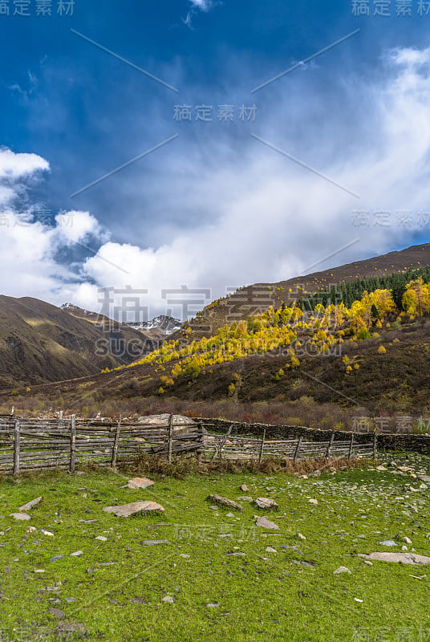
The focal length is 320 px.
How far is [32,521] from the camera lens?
5473 mm

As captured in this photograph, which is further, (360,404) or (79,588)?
(360,404)

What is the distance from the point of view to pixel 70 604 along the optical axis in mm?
3373

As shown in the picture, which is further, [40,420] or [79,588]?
[40,420]

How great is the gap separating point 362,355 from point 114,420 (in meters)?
34.4

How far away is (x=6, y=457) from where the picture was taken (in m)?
8.34

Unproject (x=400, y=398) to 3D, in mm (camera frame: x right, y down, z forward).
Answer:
(18024, 7513, 30688)

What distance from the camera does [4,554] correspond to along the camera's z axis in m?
4.29

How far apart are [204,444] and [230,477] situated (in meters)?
1.98

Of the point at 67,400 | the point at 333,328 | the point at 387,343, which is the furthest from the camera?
the point at 333,328

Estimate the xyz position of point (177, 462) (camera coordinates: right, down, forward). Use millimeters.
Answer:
(-1262, 4789, 10695)

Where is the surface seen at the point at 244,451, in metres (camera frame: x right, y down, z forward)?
(1.27, 5.64, 13.69)

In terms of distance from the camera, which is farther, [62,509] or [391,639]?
[62,509]

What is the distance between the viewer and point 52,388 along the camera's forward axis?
78.2 m

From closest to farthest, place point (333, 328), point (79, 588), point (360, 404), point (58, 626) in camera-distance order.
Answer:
point (58, 626), point (79, 588), point (360, 404), point (333, 328)

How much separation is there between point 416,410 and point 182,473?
79.8 feet

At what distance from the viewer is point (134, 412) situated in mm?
38781

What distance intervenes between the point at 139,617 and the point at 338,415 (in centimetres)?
2691

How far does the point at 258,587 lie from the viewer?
4016 millimetres

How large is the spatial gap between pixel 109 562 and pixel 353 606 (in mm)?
3135

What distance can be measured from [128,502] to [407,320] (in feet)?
225

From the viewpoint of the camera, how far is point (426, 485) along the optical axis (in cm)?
1080

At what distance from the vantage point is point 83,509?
6.27 m
